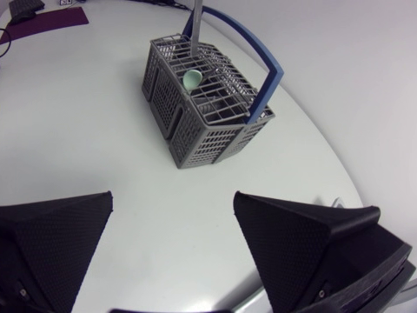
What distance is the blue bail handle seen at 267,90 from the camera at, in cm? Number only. 22.7
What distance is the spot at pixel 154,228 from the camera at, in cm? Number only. 26.0
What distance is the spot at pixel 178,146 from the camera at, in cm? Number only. 31.1
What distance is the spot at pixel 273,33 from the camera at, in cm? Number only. 63.5
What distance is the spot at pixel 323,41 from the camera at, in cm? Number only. 51.3
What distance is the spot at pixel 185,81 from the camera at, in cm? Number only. 25.1
